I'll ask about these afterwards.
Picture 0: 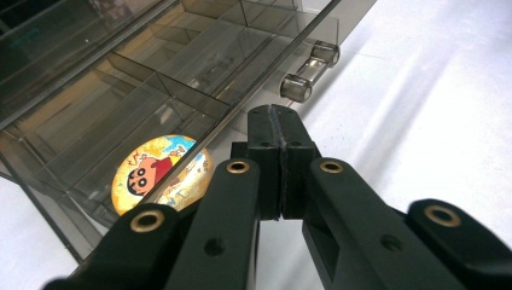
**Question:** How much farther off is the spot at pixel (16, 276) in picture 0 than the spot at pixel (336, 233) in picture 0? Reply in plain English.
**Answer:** Looks like 4.8 in.

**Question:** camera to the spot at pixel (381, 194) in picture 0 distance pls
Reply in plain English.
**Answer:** About 6.1 in from the camera.

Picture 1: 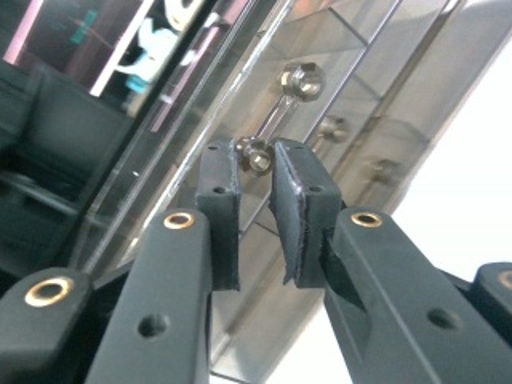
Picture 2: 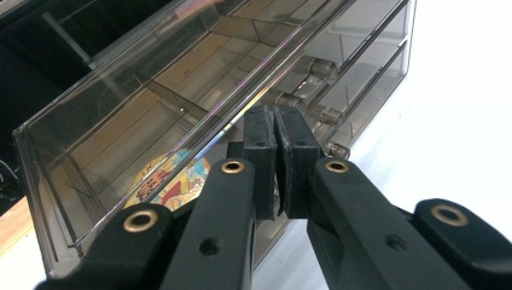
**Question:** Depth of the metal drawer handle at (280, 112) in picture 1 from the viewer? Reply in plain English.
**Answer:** 5.3 in from the camera.

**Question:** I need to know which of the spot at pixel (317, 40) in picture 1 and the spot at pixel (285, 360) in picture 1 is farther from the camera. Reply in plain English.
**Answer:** The spot at pixel (285, 360) in picture 1 is further away.

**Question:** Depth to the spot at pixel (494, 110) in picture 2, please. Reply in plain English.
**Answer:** Close to 6.8 in.

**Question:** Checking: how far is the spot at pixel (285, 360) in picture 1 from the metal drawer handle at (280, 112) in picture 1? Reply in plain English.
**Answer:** Just about 4.6 in.

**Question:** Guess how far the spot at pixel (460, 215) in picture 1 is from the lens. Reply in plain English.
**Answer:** Depth: 5.4 in.

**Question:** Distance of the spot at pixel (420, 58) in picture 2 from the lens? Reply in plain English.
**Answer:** That's 8.7 in.

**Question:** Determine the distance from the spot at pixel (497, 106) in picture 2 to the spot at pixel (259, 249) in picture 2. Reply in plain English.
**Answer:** Around 7.3 in, point to point.

